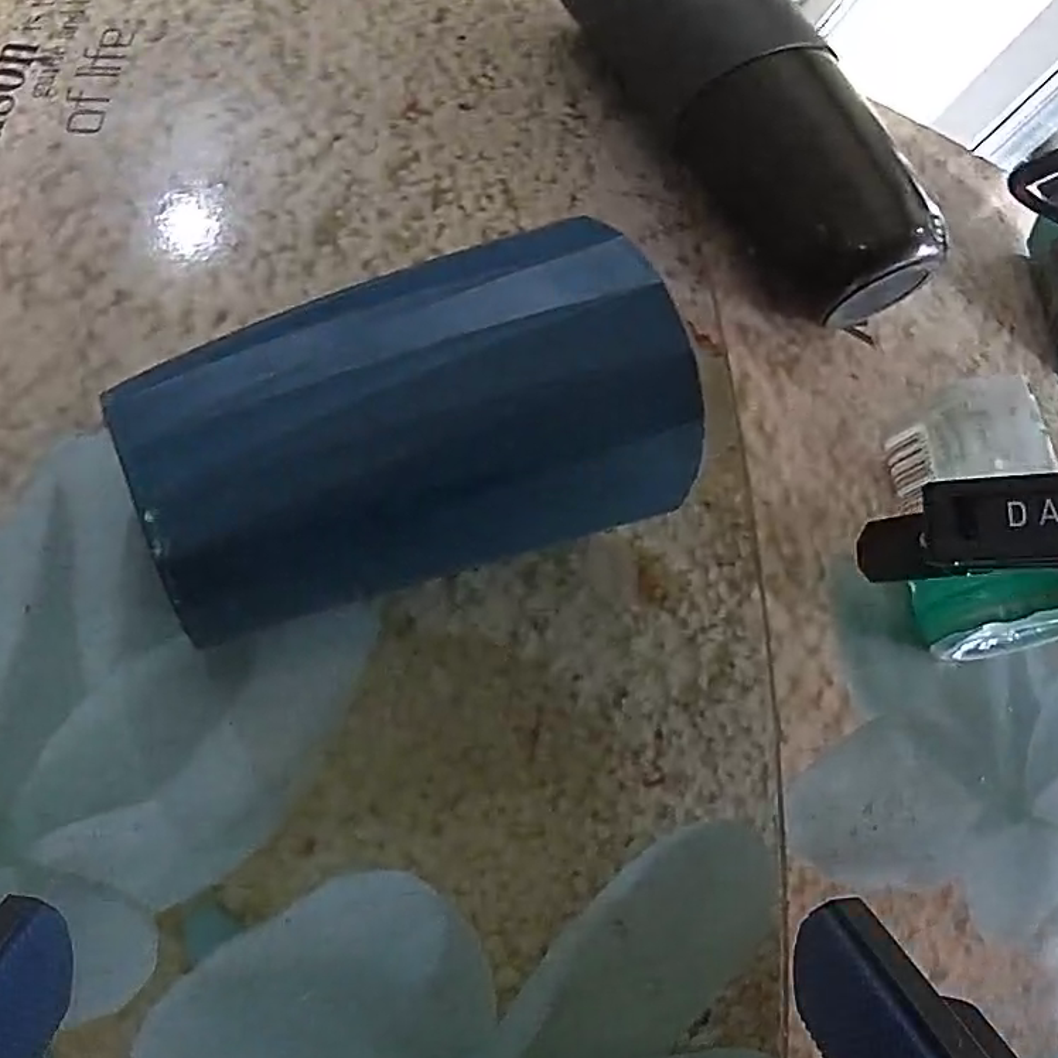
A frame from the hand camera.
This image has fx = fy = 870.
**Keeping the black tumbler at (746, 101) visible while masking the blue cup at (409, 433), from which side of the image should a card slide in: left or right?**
left

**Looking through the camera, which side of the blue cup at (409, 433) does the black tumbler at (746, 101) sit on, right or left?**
right

